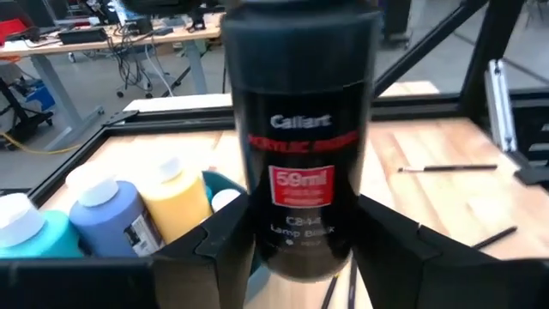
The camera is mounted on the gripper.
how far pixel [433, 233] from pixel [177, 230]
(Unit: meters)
Roughly 0.215 meters
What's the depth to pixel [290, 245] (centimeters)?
Roughly 8.4 centimeters
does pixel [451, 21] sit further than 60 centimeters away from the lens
No
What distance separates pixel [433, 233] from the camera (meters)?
Roughly 0.069 meters
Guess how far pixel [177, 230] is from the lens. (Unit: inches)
Roughly 9.4 inches
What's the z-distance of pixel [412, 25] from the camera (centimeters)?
Roughly 349.6 centimeters
